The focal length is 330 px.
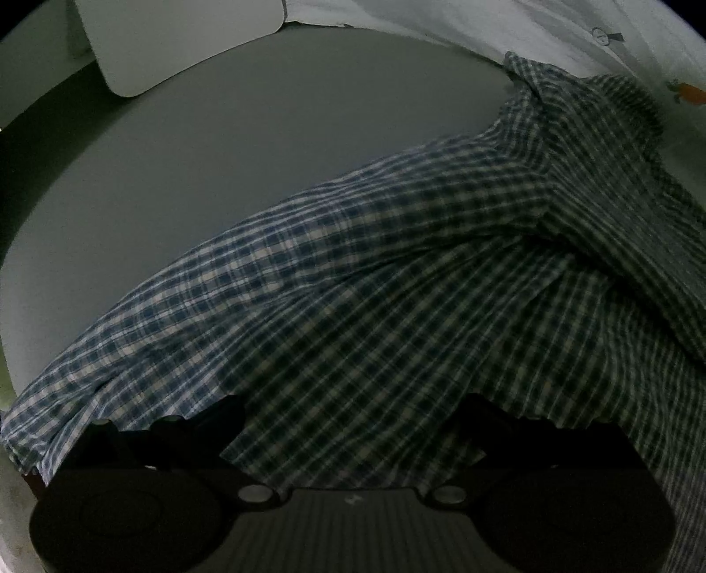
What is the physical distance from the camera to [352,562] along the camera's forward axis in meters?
0.04

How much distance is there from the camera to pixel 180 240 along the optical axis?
0.23 metres
